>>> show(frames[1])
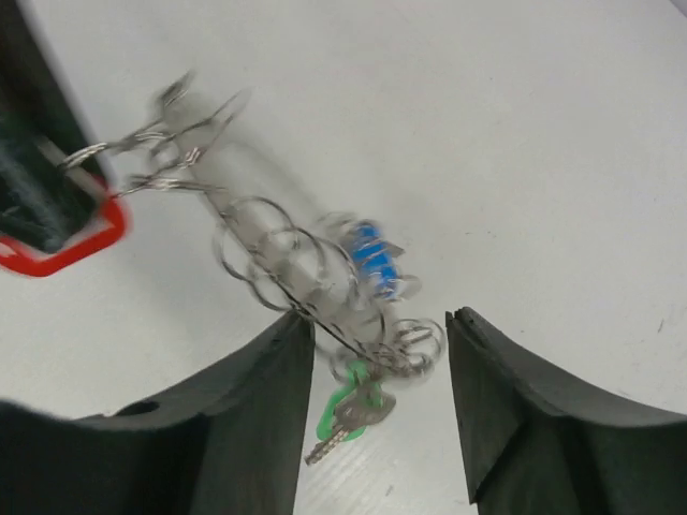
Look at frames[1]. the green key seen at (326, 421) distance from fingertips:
193 millimetres
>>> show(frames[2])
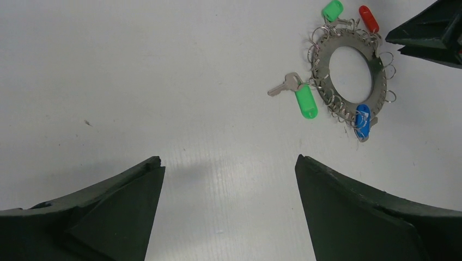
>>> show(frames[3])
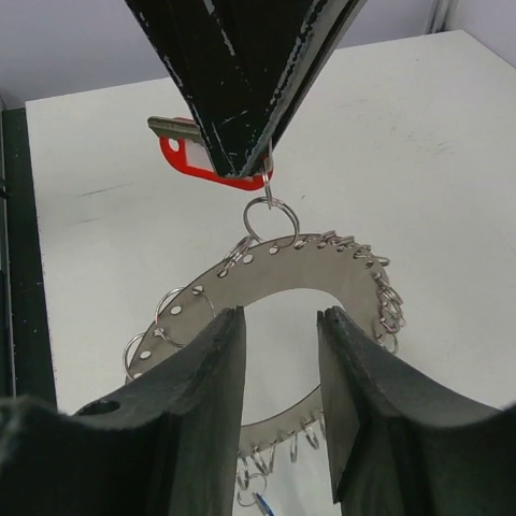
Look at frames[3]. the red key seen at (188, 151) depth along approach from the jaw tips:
64 millimetres
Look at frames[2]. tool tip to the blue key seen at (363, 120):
245 millimetres
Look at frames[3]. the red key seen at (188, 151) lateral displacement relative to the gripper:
36 millimetres to the left
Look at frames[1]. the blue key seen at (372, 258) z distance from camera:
346 millimetres
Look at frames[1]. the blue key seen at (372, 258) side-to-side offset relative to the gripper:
7 millimetres to the left
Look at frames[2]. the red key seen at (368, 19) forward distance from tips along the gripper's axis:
280 millimetres
